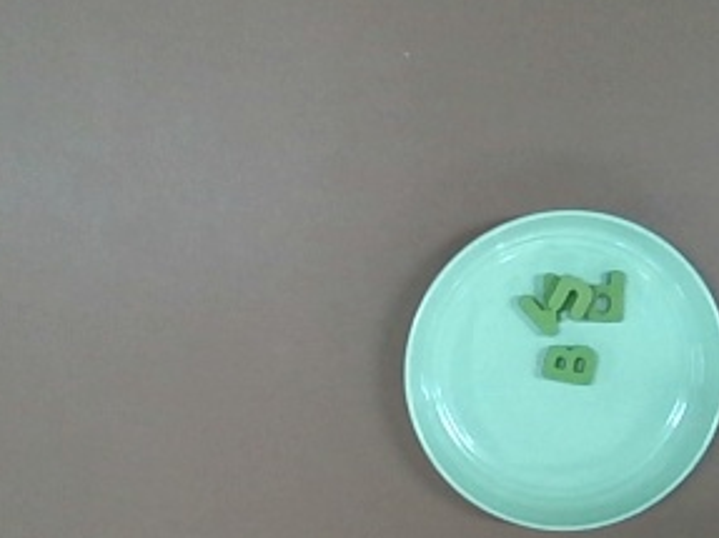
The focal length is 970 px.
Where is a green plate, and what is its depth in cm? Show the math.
Position in the image: (542, 451)
Edges: (566, 211), (566, 529)
Span in the image = 529 − 211 = 318 px
Actual span ≈ 19.9 cm
Distance from the camera = focal length × actual span / span in the image = 970 × 19.9 / 318 = 60.7 cm
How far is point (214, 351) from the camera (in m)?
0.633
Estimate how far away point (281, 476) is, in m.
0.643
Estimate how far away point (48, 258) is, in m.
0.628
